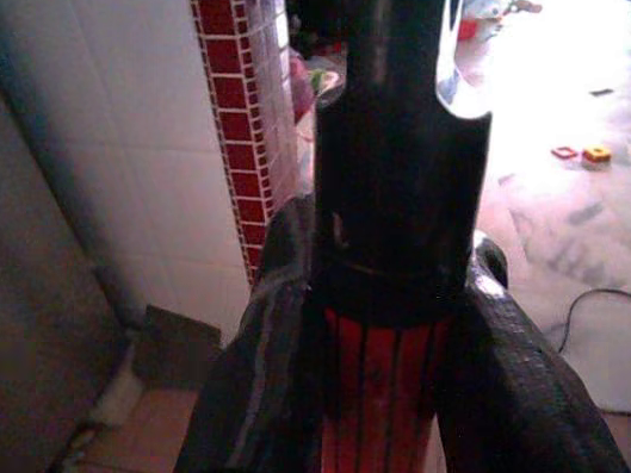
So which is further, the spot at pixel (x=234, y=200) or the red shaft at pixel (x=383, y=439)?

Looking at the spot at pixel (x=234, y=200) and the red shaft at pixel (x=383, y=439), the one further back is the spot at pixel (x=234, y=200).

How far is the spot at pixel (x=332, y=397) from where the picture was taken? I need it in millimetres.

Seen from the camera, the spot at pixel (x=332, y=397) lies at a depth of 81 mm.

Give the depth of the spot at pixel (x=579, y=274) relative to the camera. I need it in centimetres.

Along the camera's viewing axis, the spot at pixel (x=579, y=274) is 114.6 cm out.

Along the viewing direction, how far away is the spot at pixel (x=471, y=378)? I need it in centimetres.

The z-distance from the camera to the spot at pixel (x=471, y=378) is 6.6 cm.

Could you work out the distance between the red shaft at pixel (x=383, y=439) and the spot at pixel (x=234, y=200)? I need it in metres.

The distance from the red shaft at pixel (x=383, y=439) to the spot at pixel (x=234, y=200) is 0.736 m.

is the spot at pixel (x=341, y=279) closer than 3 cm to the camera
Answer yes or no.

no

